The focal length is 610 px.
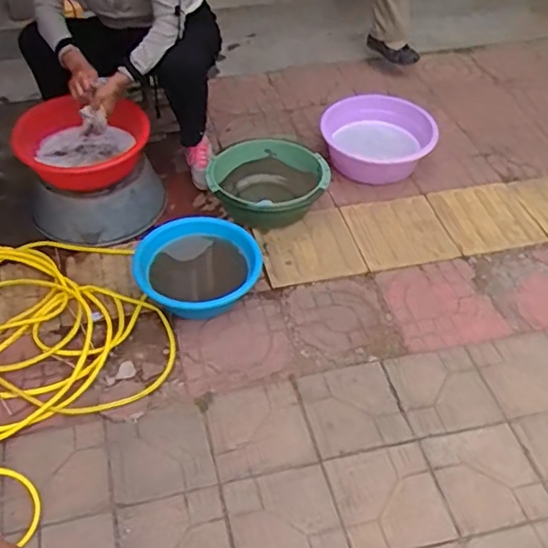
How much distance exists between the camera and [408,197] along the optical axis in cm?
194.1

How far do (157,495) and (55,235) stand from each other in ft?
2.843

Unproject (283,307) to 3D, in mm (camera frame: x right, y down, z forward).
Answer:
(25, 92, 1644)

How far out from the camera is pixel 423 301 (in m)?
1.680

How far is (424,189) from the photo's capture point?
77.06 inches

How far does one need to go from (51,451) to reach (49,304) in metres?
0.406

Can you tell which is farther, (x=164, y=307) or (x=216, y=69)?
(x=216, y=69)

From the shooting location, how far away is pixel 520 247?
6.067 ft

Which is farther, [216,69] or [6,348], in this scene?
[216,69]

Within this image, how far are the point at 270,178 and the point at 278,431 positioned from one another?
0.821 metres

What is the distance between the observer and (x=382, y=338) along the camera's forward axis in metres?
1.602

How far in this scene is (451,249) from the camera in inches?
71.54

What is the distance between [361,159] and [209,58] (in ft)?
1.832

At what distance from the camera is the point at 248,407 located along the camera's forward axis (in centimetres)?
144.3

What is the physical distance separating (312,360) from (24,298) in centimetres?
78.4

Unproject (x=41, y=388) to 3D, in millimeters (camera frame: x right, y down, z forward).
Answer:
(-560, 275, 1438)

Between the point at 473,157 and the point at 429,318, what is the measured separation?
0.696 metres

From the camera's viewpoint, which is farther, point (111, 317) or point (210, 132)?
point (210, 132)

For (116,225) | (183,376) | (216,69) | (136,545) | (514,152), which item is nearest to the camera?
(136,545)

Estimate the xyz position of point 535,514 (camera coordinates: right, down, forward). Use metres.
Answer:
(0.558, 0.517, 1.309)

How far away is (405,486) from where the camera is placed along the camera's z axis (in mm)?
1334

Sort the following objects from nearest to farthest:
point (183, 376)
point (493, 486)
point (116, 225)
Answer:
point (493, 486)
point (183, 376)
point (116, 225)

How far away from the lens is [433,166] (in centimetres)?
201.6
